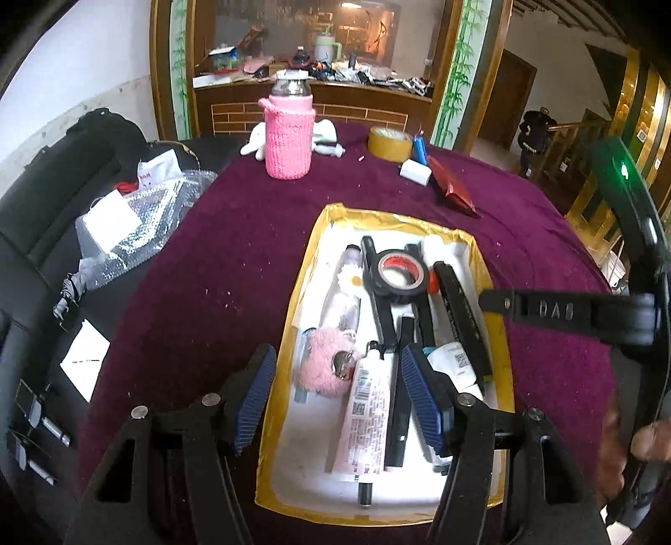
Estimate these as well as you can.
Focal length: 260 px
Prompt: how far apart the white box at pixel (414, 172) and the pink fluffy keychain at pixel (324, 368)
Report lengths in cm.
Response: 40.8 cm

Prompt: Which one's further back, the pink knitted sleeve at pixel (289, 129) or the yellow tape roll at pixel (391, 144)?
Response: the yellow tape roll

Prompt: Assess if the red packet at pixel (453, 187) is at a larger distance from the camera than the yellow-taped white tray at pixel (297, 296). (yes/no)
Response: yes

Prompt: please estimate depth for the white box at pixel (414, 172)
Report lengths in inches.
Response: 17.4 in

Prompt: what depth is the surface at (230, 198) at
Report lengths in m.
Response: 0.351 m

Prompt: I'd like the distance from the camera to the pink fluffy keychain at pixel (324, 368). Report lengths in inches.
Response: 7.2 in

